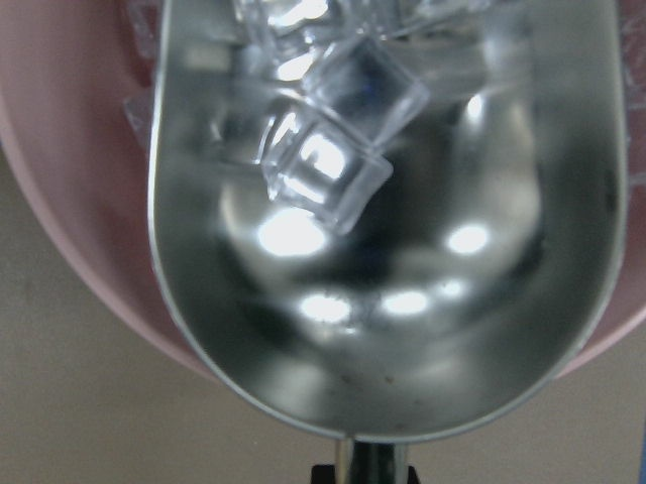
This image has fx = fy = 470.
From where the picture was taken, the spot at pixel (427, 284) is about 5.0 inches away.
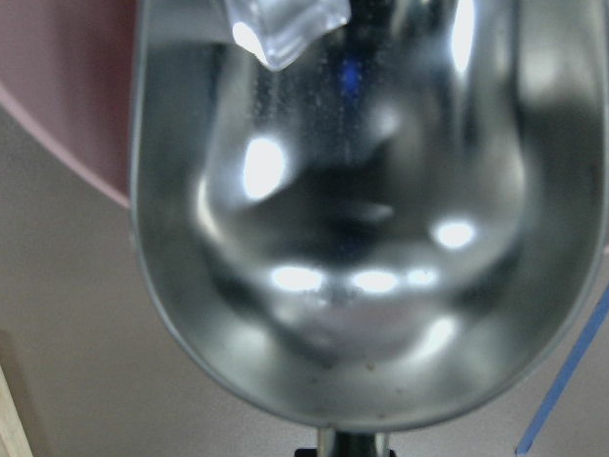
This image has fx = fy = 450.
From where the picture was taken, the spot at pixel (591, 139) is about 3.4 inches away.
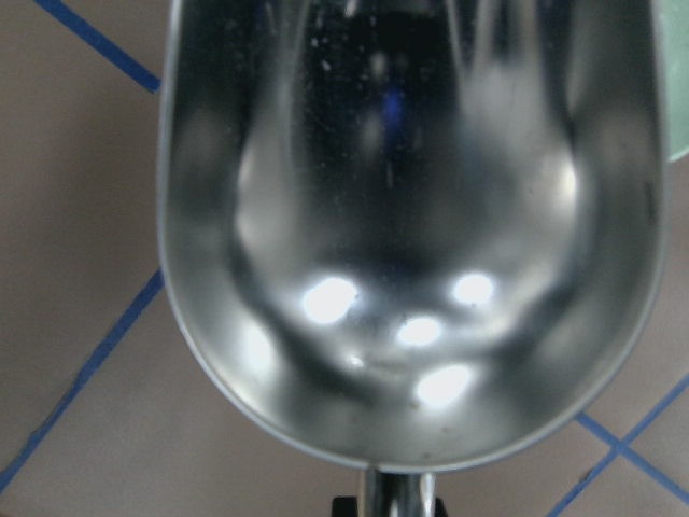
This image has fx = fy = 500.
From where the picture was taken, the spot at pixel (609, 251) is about 5.5 inches away.
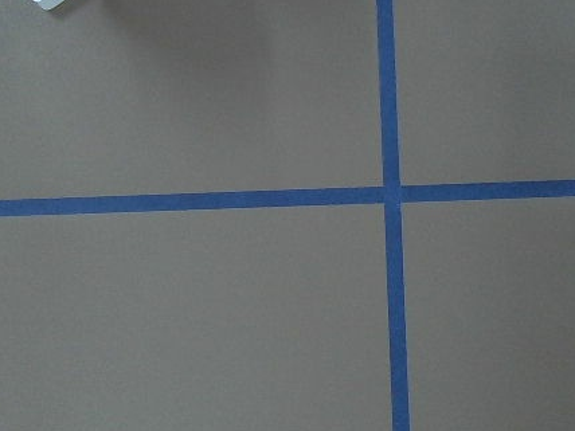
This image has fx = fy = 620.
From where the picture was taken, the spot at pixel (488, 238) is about 14.4 inches away.
